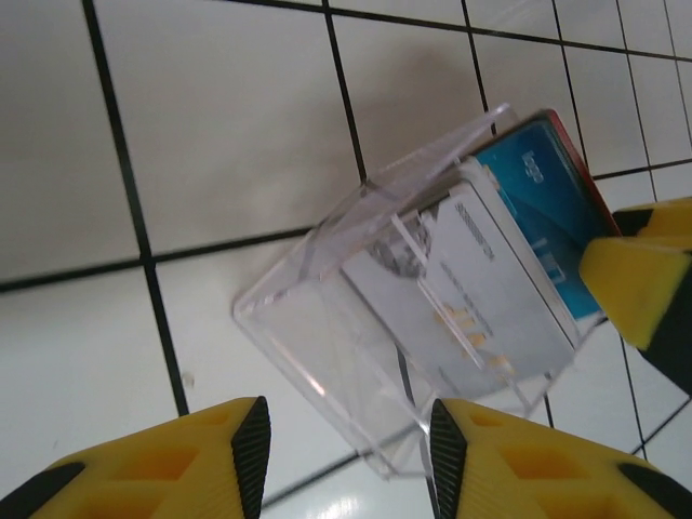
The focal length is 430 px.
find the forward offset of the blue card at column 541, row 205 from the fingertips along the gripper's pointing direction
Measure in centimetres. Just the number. 8
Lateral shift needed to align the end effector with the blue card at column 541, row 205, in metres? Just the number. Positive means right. 0.07
